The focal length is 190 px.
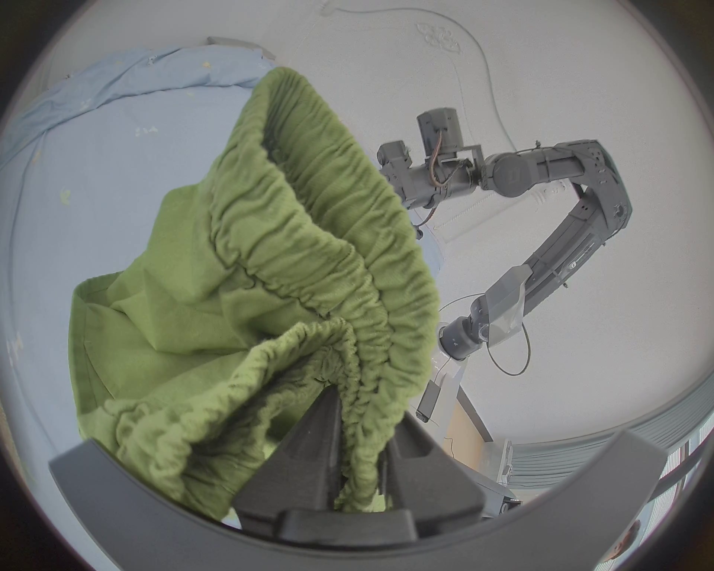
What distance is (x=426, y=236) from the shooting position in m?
0.682

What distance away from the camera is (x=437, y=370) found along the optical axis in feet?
1.217

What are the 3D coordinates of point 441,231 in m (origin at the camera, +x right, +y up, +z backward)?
(0.350, 0.221, -0.736)

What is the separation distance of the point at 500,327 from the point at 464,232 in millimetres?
514

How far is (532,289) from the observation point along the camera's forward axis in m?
0.258

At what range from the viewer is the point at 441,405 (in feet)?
1.063

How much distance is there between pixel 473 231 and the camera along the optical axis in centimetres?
66.5

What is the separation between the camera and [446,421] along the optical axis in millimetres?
308

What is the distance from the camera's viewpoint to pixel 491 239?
638 millimetres

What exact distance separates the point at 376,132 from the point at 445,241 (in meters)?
0.542

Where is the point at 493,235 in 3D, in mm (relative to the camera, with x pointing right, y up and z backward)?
(522, 189, -627)

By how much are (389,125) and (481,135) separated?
35.4cm

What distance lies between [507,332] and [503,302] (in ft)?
0.193

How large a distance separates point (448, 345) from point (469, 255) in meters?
0.491

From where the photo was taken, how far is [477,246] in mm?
676

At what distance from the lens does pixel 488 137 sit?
0.477 m

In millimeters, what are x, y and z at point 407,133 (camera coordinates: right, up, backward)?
(198, 590, -613)
